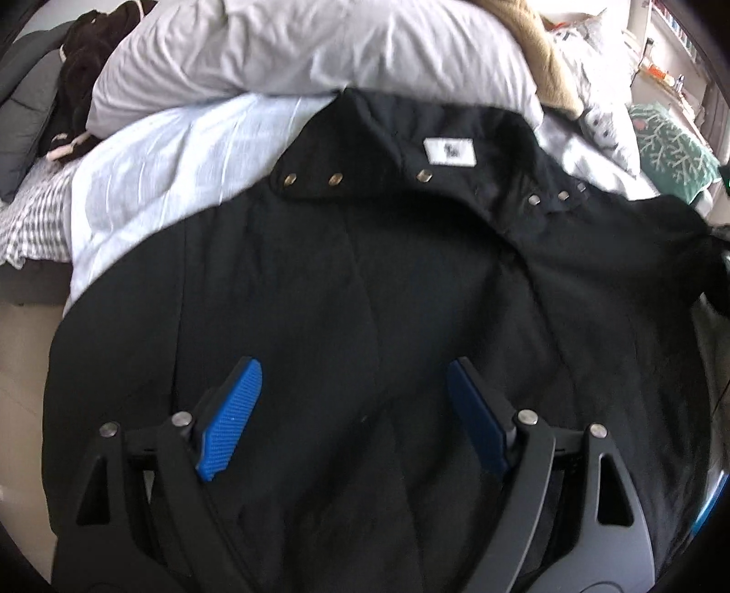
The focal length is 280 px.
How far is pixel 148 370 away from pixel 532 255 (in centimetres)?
30.6

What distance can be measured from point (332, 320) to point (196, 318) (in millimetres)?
97

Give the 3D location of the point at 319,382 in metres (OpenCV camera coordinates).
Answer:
(-0.020, 0.052, 0.158)

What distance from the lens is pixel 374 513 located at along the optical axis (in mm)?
119

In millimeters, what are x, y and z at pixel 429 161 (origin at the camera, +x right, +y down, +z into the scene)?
(70, -123, 236)

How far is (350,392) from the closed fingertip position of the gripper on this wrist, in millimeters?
34

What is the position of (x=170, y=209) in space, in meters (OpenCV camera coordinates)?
(-0.180, -0.083, 0.226)

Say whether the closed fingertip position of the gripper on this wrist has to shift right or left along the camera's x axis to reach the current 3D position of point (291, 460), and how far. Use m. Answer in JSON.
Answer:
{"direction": "left", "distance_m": 0.035}

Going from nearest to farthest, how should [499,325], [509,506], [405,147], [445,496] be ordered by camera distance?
[509,506] → [445,496] → [499,325] → [405,147]

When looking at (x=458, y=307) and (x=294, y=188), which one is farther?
(x=294, y=188)

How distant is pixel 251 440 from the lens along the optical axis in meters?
0.138

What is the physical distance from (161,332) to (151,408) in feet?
0.185

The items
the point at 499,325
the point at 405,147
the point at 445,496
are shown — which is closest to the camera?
the point at 445,496

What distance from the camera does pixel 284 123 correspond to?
0.881 feet

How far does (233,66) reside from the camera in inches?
10.53

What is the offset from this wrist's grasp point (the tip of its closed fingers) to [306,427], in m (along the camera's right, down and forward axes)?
(-0.027, 0.041, 0.014)

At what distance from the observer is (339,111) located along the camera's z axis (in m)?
0.250

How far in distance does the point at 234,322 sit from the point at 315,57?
34.0 cm

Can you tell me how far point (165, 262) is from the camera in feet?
0.639

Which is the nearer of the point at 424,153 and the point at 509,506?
the point at 509,506

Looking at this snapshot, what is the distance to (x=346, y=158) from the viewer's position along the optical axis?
0.233 m

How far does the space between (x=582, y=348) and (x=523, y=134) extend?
247 millimetres

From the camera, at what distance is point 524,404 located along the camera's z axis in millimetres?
144

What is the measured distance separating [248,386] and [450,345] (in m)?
0.122

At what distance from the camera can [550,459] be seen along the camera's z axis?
0.163 ft

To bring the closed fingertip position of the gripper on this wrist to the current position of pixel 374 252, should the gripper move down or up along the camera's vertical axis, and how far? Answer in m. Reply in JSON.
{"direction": "up", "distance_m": 0.065}

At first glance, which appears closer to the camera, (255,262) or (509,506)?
(509,506)
